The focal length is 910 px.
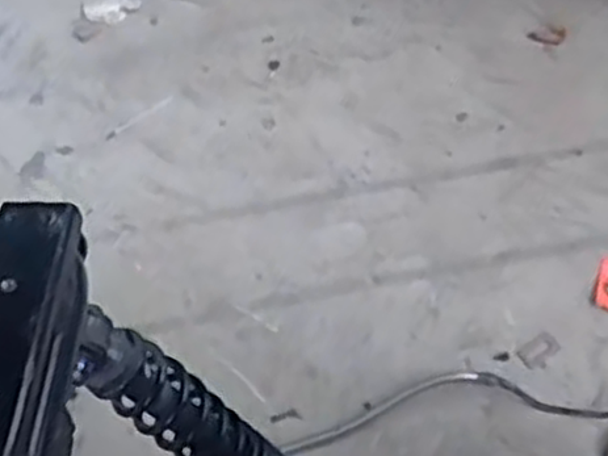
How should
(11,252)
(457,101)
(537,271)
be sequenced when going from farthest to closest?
(457,101) > (537,271) > (11,252)

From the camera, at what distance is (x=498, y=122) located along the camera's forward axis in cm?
119.4

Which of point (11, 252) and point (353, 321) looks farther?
point (353, 321)

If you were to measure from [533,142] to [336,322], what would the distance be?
0.356 meters

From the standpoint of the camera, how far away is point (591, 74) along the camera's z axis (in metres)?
1.234

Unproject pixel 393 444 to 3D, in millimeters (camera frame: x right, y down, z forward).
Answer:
(95, 231, 982)

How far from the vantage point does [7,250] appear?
0.413 metres

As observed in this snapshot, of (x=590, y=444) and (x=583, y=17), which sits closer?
(x=590, y=444)

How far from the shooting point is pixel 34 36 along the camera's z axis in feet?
4.345

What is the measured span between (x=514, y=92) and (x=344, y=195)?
273 millimetres

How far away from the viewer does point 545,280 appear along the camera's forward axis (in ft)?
3.529

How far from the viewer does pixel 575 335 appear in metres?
1.036

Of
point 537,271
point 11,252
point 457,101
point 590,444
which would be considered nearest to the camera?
point 11,252

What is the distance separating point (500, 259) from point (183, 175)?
16.61 inches

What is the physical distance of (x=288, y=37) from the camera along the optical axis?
128.4cm

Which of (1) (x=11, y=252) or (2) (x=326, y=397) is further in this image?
(2) (x=326, y=397)

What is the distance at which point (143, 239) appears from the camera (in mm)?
1149

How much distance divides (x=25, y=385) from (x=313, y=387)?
0.683 meters

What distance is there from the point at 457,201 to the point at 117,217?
1.432ft

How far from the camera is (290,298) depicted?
1.084 metres

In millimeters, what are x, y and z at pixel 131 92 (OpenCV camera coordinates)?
(-243, -191, 1277)

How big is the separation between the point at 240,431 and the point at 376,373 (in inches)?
16.25

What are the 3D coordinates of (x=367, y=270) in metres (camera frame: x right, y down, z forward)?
(0.076, 0.050, 1.102)
